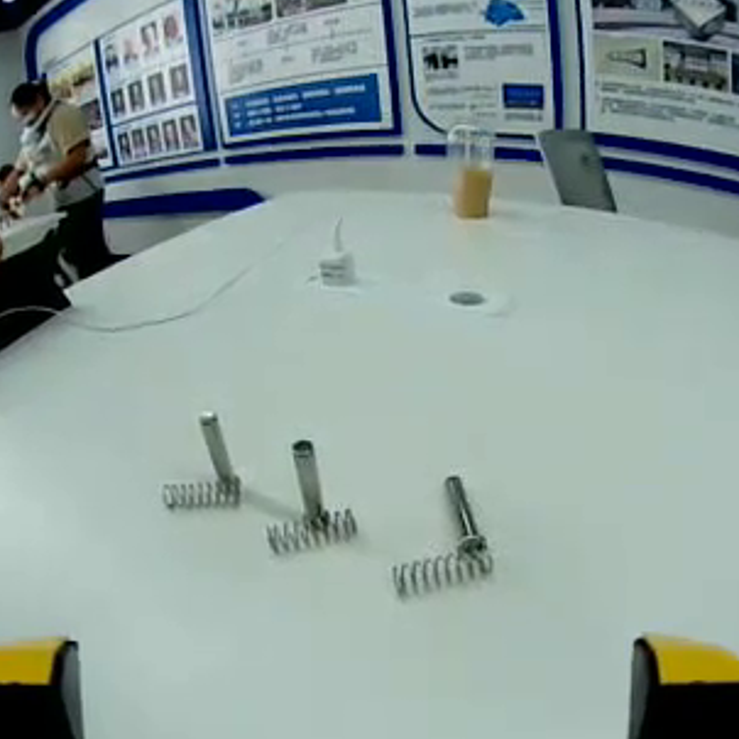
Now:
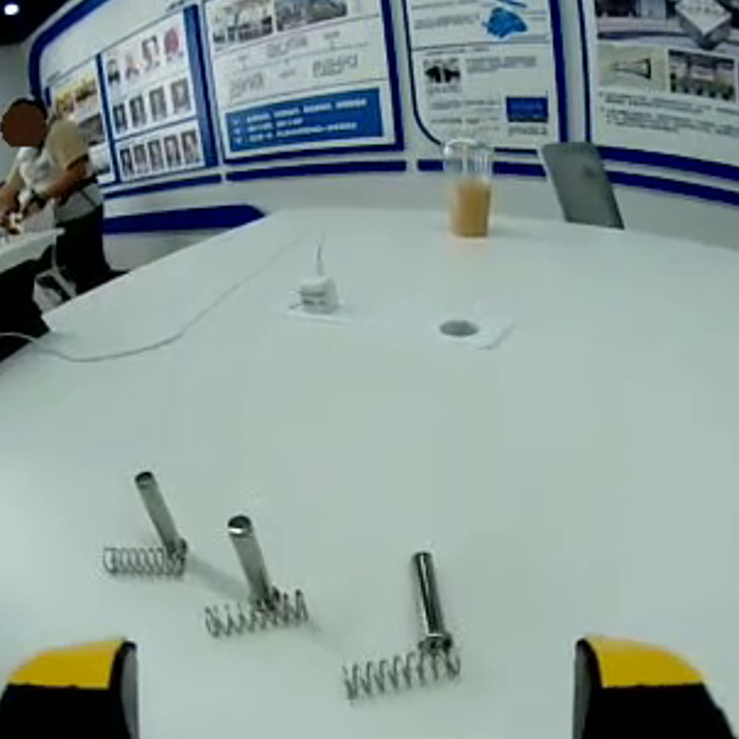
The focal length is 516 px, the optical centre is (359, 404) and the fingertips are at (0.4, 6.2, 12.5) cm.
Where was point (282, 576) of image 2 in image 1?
[332, 500]
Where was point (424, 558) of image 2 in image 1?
[455, 481]
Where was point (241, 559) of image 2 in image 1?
[300, 480]
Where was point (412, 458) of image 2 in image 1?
[436, 406]
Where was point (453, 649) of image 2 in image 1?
[487, 551]
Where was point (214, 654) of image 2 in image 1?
[273, 567]
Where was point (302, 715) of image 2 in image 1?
[353, 615]
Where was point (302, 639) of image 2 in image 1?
[351, 551]
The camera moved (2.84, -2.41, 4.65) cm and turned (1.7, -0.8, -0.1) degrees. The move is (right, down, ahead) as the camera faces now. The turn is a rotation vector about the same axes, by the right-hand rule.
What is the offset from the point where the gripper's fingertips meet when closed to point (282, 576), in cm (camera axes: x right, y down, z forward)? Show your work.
In image 1: (332, 500)
Lens distortion: too large to triangulate
Depth ≈ 26.9 cm
Right of the camera ≈ -4.2 cm
Down from the camera ≈ 9.4 cm
From the fingertips = (right, down, depth) - fingertips = (-4.2, 9.4, 26.9) - (0.4, 6.2, 12.5) = (-4.6, 3.2, 14.4) cm
Between the fingers? no
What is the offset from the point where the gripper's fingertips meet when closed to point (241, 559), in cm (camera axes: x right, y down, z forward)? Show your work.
In image 1: (300, 480)
Lens distortion: too large to triangulate
Depth ≈ 23.4 cm
Right of the camera ≈ -5.7 cm
Down from the camera ≈ 7.4 cm
From the fingertips = (right, down, depth) - fingertips = (-5.7, 7.4, 23.4) - (0.4, 6.2, 12.5) = (-6.1, 1.2, 10.9) cm
Between the fingers? no
